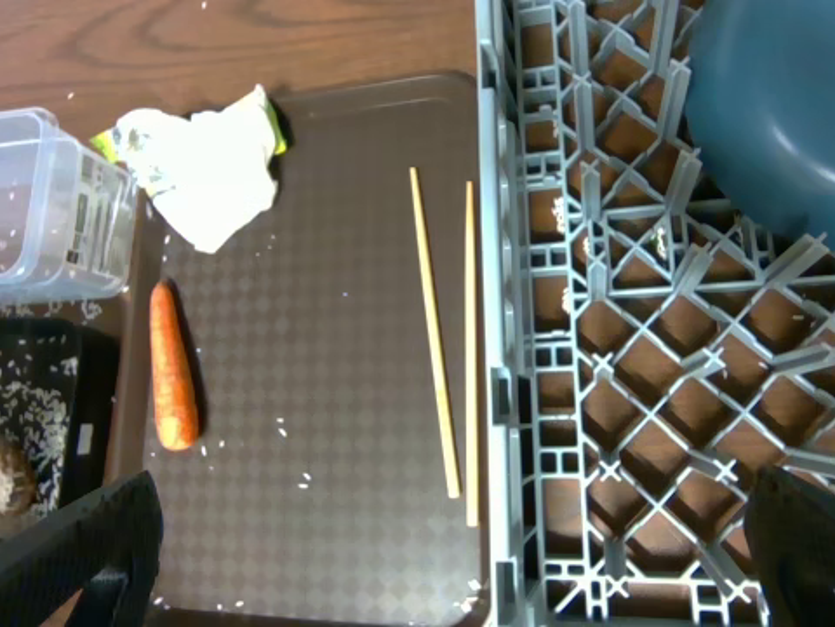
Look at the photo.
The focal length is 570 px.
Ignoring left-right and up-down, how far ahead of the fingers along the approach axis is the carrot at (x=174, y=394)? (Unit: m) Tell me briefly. 0.283 m ahead.
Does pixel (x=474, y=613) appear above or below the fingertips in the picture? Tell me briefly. In the picture, pixel (x=474, y=613) is below the fingertips.
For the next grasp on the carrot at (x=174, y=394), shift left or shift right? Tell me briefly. Going by the photo, left.
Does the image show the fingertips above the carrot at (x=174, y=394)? No.
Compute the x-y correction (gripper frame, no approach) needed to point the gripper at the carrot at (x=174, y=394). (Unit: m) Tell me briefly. You'd move 0.216 m to the left and 0.161 m down.
